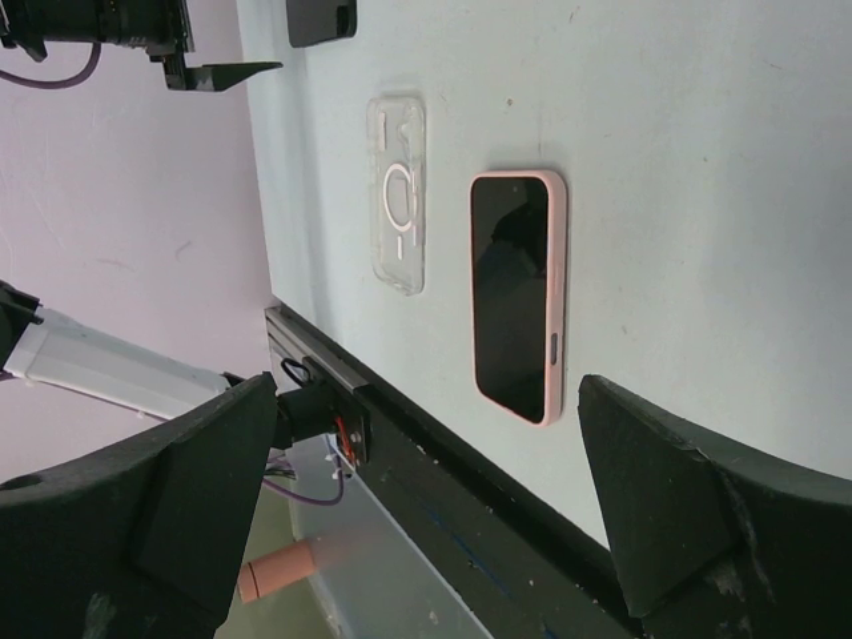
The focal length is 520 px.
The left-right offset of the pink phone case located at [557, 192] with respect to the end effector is 66 millimeters right.
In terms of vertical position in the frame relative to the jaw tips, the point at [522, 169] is further up.
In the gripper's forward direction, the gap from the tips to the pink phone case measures 140 millimeters.
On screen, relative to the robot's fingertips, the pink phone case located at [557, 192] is higher.
